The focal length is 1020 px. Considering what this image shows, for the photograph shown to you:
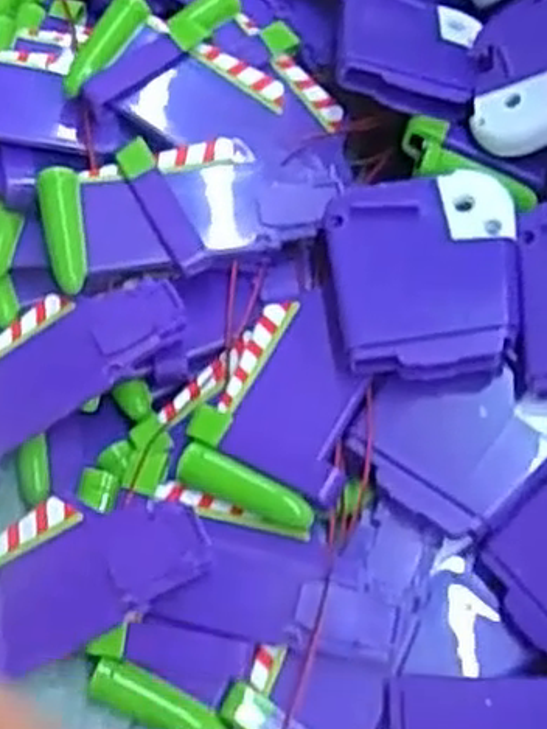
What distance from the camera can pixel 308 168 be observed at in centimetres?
31.7

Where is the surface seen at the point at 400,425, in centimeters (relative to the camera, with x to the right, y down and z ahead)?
(3.4, 1.6, 28.3)

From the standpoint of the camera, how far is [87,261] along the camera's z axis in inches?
11.72

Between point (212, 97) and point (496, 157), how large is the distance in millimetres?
90

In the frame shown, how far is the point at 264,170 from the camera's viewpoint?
0.315 meters

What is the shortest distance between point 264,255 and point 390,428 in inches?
2.66

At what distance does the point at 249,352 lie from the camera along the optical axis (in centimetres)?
29.4

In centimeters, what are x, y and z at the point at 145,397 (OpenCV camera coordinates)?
(-3.9, 1.0, 30.2)

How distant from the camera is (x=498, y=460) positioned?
0.275 metres

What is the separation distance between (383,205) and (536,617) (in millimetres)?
120

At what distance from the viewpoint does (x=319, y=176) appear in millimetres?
316

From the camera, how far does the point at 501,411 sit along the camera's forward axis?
11.04 inches

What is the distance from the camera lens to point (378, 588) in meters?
0.271

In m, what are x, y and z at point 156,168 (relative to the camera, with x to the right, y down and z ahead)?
(-0.036, -0.059, 0.306)

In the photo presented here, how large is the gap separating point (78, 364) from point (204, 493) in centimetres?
5.4

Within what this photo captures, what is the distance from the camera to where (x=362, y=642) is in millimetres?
265
